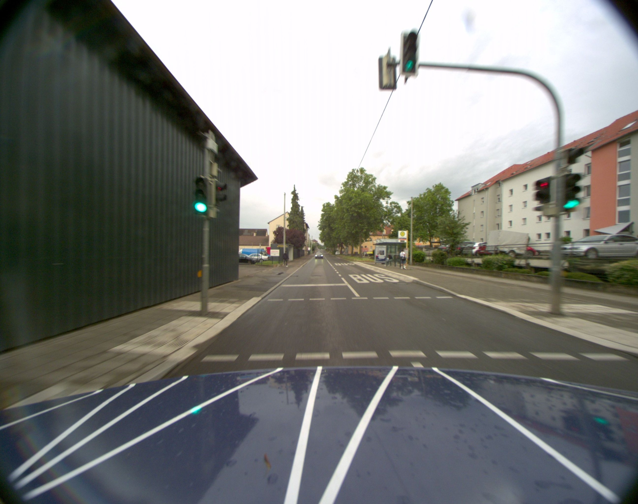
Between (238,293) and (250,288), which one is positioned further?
(250,288)

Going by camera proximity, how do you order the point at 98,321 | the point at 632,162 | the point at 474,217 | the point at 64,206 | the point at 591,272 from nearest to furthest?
1. the point at 64,206
2. the point at 98,321
3. the point at 591,272
4. the point at 632,162
5. the point at 474,217

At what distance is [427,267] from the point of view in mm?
24238

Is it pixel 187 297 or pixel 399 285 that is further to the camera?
pixel 399 285

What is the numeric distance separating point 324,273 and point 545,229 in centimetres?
3606

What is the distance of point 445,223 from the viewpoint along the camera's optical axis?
2079 cm

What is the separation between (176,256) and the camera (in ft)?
21.8

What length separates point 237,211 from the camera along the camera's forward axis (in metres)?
11.5

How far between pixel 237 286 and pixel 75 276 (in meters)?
6.68

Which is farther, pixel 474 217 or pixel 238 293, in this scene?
pixel 474 217

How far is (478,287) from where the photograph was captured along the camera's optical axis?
32.2 ft

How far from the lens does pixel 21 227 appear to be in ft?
10.5

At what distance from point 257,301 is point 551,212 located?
334 inches

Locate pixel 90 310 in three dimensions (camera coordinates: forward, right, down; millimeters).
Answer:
(4172, -4272, 1048)

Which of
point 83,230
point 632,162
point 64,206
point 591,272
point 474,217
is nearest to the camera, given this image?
point 64,206

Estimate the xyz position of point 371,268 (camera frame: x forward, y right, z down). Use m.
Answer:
(20.36, 4.63, 1.27)

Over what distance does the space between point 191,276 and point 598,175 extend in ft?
132

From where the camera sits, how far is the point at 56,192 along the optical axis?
3.64m

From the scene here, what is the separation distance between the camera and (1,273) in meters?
3.02

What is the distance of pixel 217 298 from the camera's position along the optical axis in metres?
7.69

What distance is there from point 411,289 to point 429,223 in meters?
48.7

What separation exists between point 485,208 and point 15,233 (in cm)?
5494

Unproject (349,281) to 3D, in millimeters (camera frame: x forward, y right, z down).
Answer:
(12651, 1666, 1509)
